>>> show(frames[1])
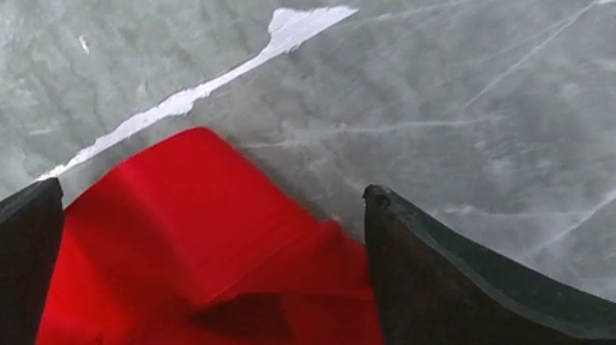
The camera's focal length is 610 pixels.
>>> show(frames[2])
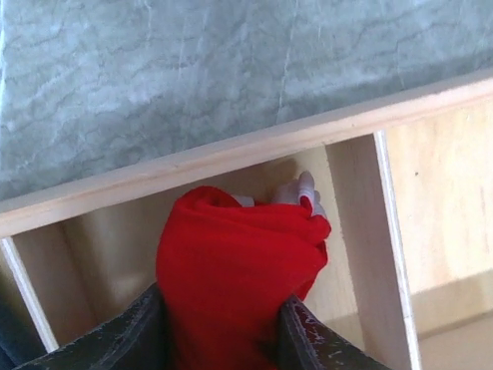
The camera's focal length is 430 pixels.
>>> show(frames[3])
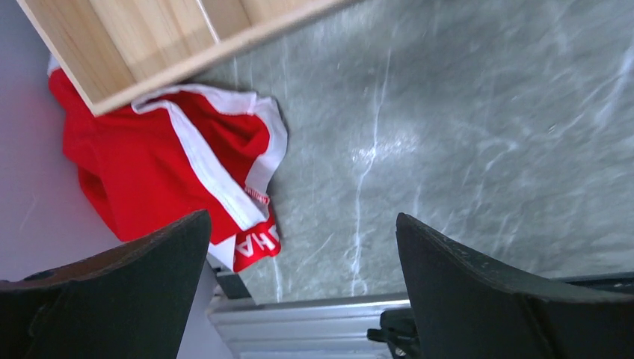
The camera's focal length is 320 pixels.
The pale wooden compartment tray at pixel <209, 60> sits 107 mm from the gripper's fingertips.
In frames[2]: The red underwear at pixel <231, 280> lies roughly 31 mm from the fingertips.
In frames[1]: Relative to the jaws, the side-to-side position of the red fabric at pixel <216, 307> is 2 mm right.
